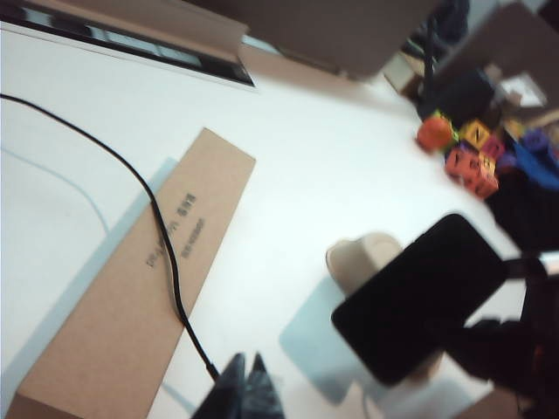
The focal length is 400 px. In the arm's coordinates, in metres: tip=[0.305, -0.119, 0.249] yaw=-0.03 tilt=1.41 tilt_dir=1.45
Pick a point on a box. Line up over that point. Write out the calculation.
Box: pixel (101, 367)
Where the gripper would land: below the picture
Gap right in the picture ≈ -0.025 m
Gap up in the picture ≈ 0.067 m
Picture right, in the arm's axes = (cos(yaw), sin(yaw)) = (cos(-0.03), sin(-0.03)) = (1.000, -0.030)
Picture up, in the arm's axes = (-sin(yaw), cos(yaw)) = (0.030, 1.000)
Move = gap right * picture right + gap up * picture up = -0.025 * (1.000, -0.030) + 0.067 * (0.030, 1.000) = (-0.023, 0.068) m
New position = tip + move = (0.305, -0.119) + (-0.023, 0.068) = (0.282, -0.051) m
Length of the move = sqrt((-0.023)^2 + 0.068^2) = 0.072 m
Lined up to begin with (within 0.02 m)? 0.072 >= 0.02, so no
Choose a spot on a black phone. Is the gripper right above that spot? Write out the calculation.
Black phone: pixel (449, 271)
Where the gripper would land: below the picture
Gap right in the picture ≈ 0.219 m
Gap up in the picture ≈ 0.194 m
Picture right, in the arm's axes = (cos(yaw), sin(yaw)) = (cos(-0.03), sin(-0.03)) = (1.000, -0.030)
Picture up, in the arm's axes = (-sin(yaw), cos(yaw)) = (0.030, 1.000)
Move = gap right * picture right + gap up * picture up = 0.219 * (1.000, -0.030) + 0.194 * (0.030, 1.000) = (0.225, 0.187) m
New position = tip + move = (0.305, -0.119) + (0.225, 0.187) = (0.530, 0.068) m
Length of the move = sqrt(0.225^2 + 0.187^2) = 0.293 m
Lined up (within 0.02 m)? 0.293 >= 0.02, so no
